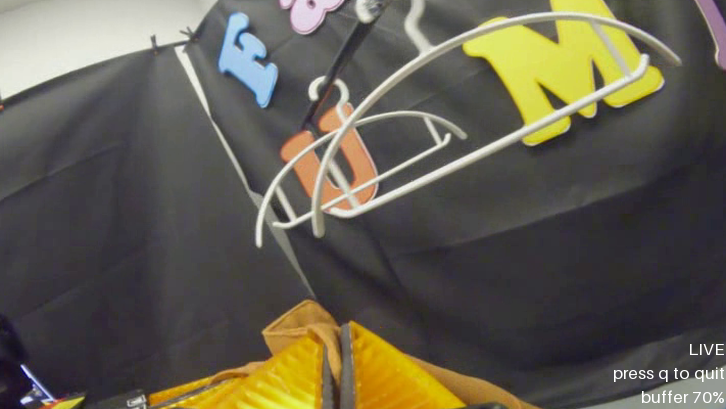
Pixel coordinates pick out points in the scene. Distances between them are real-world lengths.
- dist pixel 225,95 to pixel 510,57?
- Approximately 949 millimeters
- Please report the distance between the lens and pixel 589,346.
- Approximately 703 millimeters
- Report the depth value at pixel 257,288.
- Approximately 990 millimeters
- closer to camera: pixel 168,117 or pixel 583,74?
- Pixel 583,74
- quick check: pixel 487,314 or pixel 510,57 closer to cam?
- Pixel 510,57
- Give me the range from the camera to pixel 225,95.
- Approximately 1049 millimeters
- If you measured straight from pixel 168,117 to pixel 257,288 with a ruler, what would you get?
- Approximately 751 millimeters
